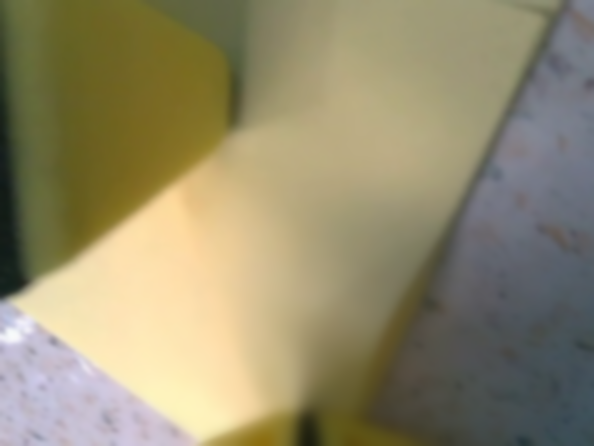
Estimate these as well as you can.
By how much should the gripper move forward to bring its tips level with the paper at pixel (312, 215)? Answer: 0.7 cm.
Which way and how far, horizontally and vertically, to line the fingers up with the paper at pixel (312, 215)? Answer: 0.0 cm to the right, 4.0 cm up.
